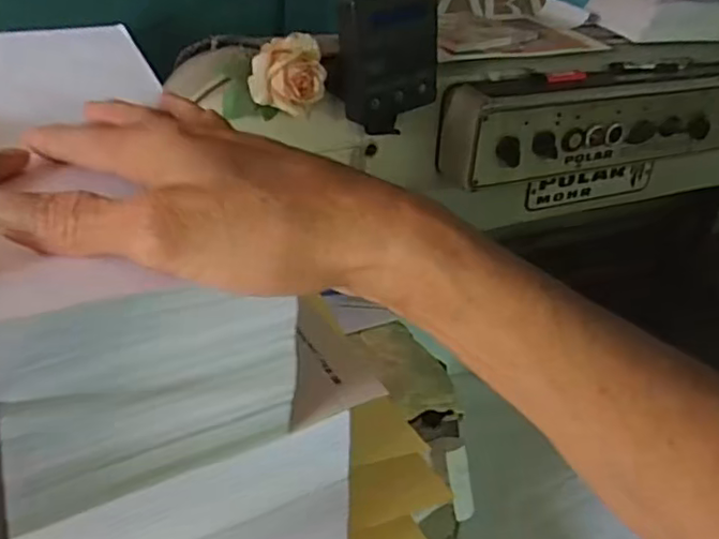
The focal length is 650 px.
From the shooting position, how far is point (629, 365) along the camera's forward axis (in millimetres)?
232

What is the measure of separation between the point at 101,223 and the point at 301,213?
0.064 m

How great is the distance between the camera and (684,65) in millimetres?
1014

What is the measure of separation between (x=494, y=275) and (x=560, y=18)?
3.267 feet

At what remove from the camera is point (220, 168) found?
21.3 cm

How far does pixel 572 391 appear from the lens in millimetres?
230

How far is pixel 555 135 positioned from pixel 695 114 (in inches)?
10.79

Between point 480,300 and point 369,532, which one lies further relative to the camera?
point 369,532

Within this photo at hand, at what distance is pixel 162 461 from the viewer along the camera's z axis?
28.0 centimetres

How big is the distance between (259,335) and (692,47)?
3.592 feet

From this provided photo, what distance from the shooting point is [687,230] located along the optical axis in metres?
1.401

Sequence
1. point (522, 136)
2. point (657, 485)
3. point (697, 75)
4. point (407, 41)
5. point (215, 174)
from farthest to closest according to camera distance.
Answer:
1. point (697, 75)
2. point (522, 136)
3. point (407, 41)
4. point (657, 485)
5. point (215, 174)

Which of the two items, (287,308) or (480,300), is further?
(287,308)

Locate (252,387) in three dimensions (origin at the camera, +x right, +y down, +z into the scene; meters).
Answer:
(-0.044, 0.049, 0.275)

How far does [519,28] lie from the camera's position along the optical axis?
926mm

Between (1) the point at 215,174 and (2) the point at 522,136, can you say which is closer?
(1) the point at 215,174

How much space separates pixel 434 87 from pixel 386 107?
0.255 ft

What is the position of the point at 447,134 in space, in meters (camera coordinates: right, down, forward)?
(0.120, -0.184, 0.881)

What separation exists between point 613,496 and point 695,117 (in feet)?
2.980

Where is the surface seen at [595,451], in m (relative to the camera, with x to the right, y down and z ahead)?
(0.090, 0.070, 0.247)

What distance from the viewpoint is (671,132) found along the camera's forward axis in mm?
978

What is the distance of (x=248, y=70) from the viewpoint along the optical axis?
0.734 metres

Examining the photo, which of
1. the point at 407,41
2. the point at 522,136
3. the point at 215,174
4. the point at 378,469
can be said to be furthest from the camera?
the point at 522,136
